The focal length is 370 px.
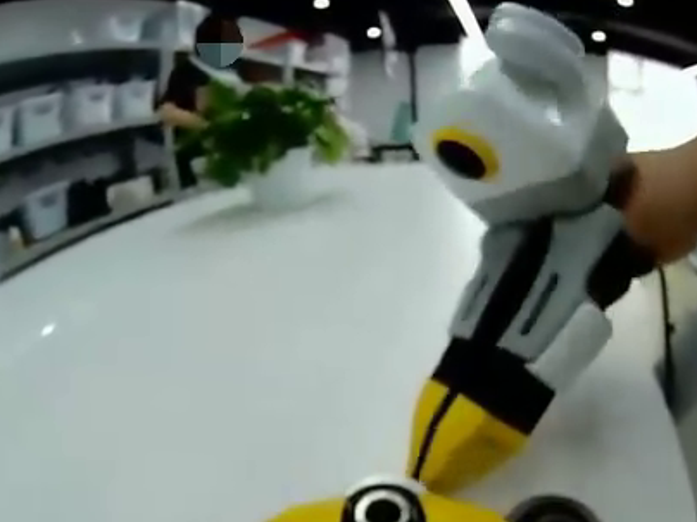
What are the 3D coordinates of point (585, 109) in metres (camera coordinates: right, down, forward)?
(0.082, -0.059, 0.105)

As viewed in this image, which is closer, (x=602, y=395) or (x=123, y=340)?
(x=602, y=395)

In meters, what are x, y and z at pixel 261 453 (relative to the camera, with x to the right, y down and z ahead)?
(-0.045, 0.093, 0.159)

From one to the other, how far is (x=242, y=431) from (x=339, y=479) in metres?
0.063

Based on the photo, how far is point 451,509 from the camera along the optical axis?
8.5 centimetres

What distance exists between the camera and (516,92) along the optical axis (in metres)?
0.111

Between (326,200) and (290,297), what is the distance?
1.680ft

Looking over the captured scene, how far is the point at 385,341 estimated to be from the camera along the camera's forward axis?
250 millimetres

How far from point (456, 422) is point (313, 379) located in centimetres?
11.5

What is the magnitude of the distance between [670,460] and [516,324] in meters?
0.128

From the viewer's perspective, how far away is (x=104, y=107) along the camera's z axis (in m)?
1.682

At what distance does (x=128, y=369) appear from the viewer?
0.238 metres

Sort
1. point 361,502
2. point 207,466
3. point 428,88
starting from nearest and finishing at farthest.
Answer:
point 361,502, point 207,466, point 428,88

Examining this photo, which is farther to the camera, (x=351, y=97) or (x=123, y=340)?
(x=351, y=97)

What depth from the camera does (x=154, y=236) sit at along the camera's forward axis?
691 mm

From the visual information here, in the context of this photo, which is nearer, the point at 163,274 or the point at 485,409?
the point at 485,409

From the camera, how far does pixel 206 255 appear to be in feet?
1.638

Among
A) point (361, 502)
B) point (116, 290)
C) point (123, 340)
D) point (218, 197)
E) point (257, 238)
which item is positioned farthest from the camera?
point (218, 197)

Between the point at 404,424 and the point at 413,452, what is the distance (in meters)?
0.035

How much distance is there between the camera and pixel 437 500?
0.092 m

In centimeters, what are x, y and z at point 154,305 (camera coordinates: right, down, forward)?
(-20.6, 3.9, 35.0)

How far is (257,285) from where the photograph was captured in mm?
371

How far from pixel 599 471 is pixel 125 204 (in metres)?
2.580
